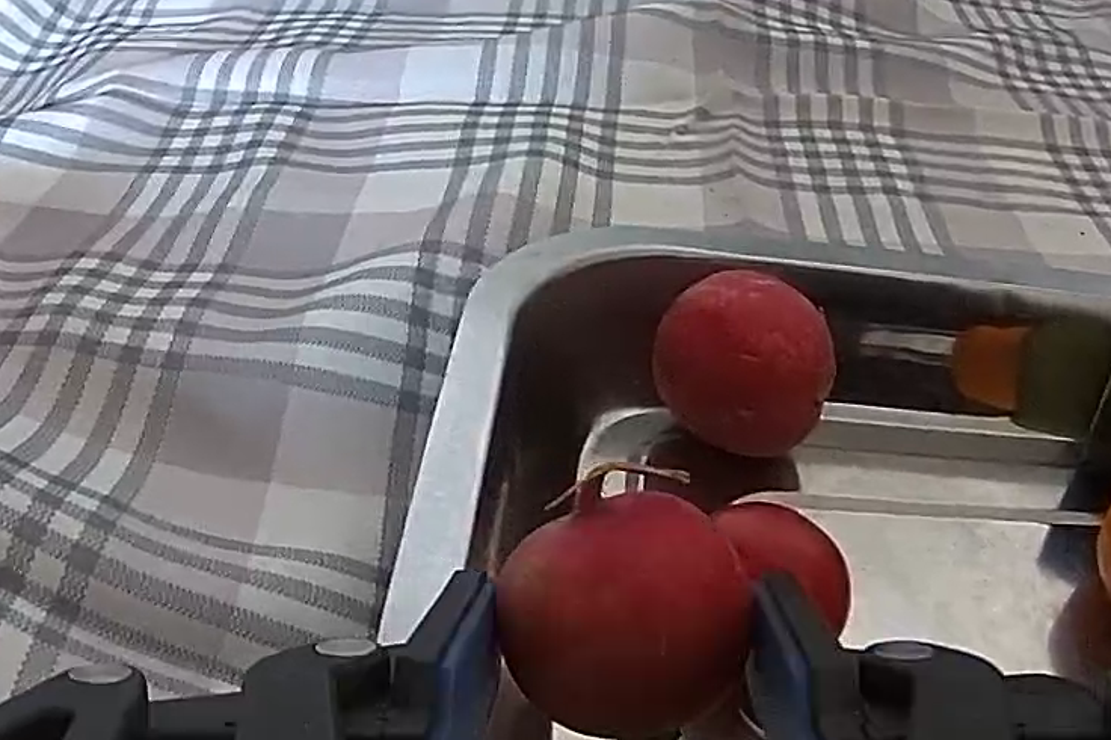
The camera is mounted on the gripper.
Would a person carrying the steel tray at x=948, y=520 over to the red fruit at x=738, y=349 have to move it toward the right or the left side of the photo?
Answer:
Left
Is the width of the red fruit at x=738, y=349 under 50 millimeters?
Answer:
Yes
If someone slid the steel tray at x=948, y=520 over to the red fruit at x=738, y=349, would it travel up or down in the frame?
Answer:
Up
